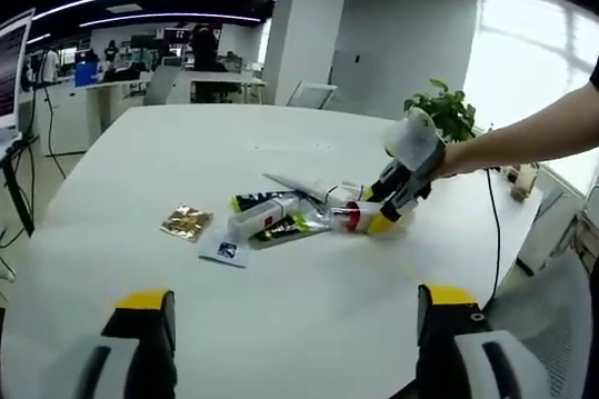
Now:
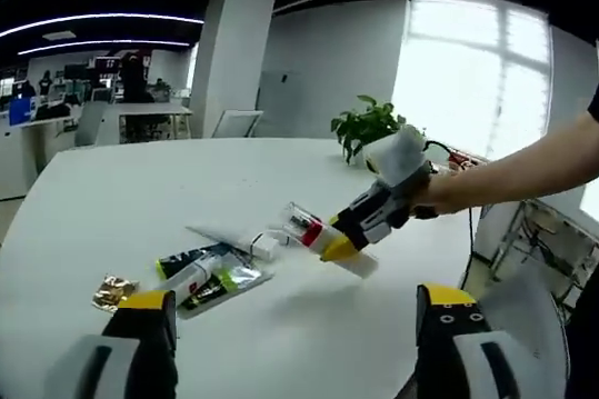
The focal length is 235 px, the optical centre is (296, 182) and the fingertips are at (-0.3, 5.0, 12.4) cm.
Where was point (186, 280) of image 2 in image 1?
[262, 213]
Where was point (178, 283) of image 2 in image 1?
[254, 215]
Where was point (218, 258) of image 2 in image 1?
[295, 200]
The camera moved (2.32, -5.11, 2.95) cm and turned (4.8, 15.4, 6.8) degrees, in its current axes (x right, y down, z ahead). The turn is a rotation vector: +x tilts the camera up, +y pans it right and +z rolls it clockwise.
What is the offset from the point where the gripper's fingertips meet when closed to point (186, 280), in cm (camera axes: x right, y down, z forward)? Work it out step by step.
In image 1: (262, 213)
Lens distortion: too large to triangulate
Depth by eye ≈ 26.8 cm
Right of the camera ≈ -14.6 cm
Down from the camera ≈ 13.1 cm
From the fingertips = (right, down, depth) - fingertips = (-14.6, 13.1, 26.8) - (-0.3, 5.0, 12.4) = (-14.3, 8.1, 14.4) cm
Would closing now pinch that exact spot? no
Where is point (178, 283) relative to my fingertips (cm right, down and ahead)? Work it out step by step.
In image 1: (254, 215)
Lens distortion: too large to triangulate
Depth by eye ≈ 25.8 cm
Right of the camera ≈ -15.4 cm
Down from the camera ≈ 13.3 cm
From the fingertips = (right, down, depth) - fingertips = (-15.4, 13.3, 25.8) - (-0.3, 5.0, 12.4) = (-15.1, 8.3, 13.4) cm
Would closing now pinch that exact spot? no
